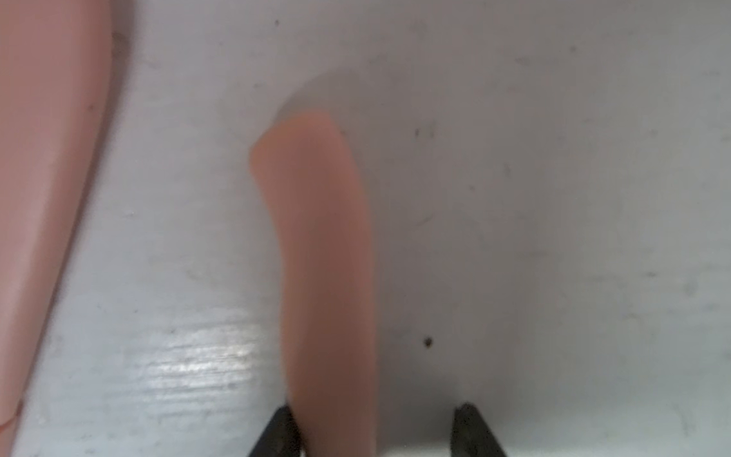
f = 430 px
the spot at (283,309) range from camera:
84 mm
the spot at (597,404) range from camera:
94 mm
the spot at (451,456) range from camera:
95 mm
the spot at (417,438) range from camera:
94 mm
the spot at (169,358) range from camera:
87 mm
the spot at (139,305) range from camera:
84 mm
